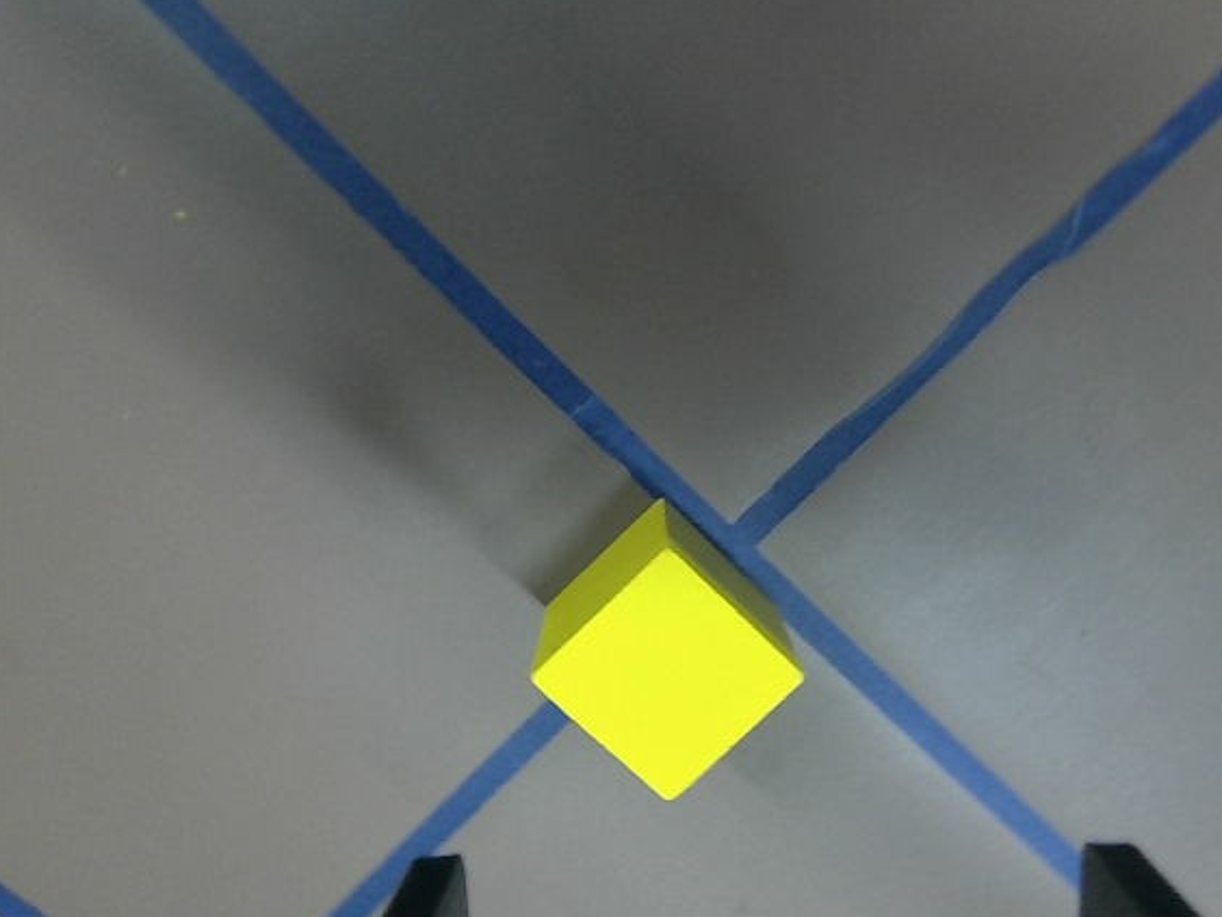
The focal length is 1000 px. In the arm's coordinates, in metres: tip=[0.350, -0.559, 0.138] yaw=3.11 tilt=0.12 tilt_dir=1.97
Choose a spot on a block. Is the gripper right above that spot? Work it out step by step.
Block: at (666, 653)
Going straight down, the gripper lands at: (721, 661)
Offset right in the image ≈ -0.013 m
Offset up in the image ≈ 0.003 m
Image right, in the arm's axes = (cos(yaw), sin(yaw)) = (cos(3.11), sin(3.11)) = (-1.000, 0.032)
Image up, in the arm's axes = (-sin(yaw), cos(yaw)) = (-0.032, -1.000)
Move = offset right · image right + offset up · image up = -0.013 · (-1.000, 0.032) + 0.003 · (-0.032, -1.000) = (0.013, -0.003) m
New position = tip + move = (0.350, -0.559) + (0.013, -0.003) = (0.363, -0.562) m
Length of the move = √(0.013² + (-0.003)²) = 0.013 m
Lined up (within 0.02 m)? 0.013 < 0.02, so yes
